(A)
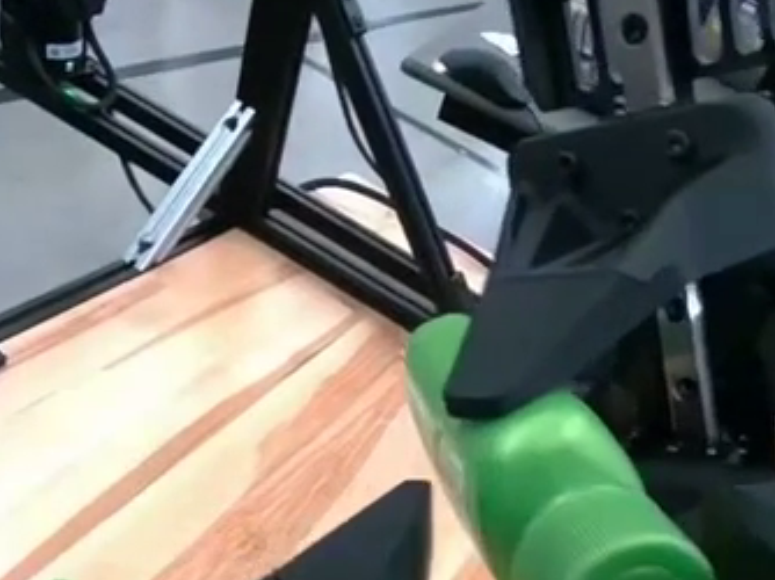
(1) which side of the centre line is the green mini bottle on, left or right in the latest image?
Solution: right
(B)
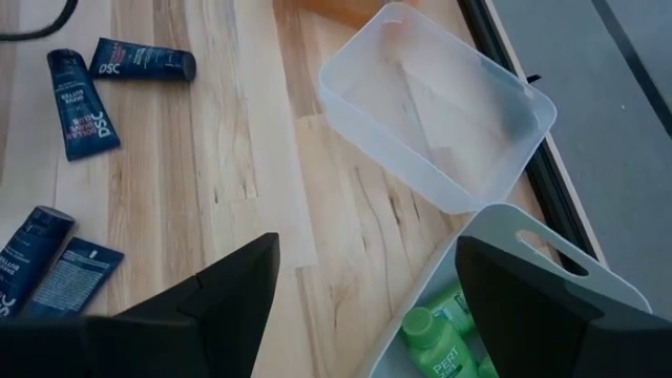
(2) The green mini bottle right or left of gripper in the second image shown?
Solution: right
